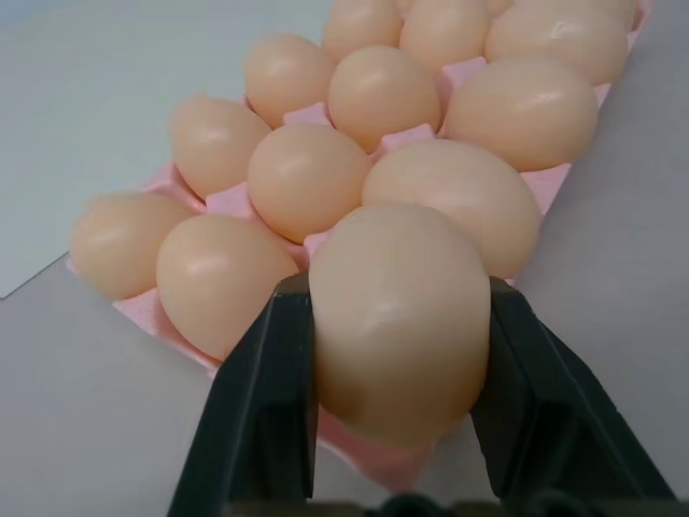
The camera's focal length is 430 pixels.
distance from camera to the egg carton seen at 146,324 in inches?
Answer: 4.7 inches
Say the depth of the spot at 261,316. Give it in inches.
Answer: 3.1 inches
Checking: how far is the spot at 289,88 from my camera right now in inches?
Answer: 6.6 inches
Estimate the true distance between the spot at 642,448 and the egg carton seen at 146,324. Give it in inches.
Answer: 4.5 inches
